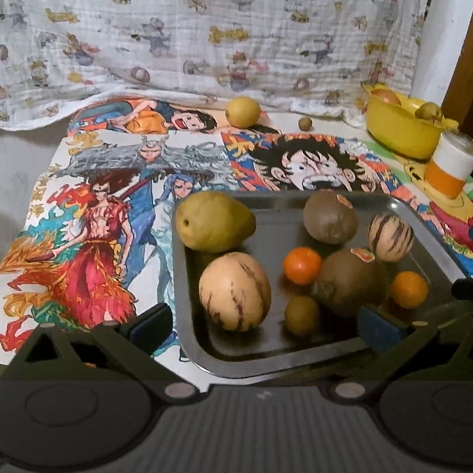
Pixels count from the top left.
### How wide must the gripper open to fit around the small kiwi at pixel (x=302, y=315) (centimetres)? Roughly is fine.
3cm

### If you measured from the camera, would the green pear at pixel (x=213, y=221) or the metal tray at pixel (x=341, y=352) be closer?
the metal tray

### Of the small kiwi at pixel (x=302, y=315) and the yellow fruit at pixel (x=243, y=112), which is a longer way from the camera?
the yellow fruit

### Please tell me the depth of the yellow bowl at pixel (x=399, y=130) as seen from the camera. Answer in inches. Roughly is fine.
19in

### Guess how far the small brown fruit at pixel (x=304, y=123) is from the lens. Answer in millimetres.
509mm

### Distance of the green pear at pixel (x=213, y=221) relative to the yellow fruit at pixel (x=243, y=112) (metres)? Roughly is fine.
0.29m

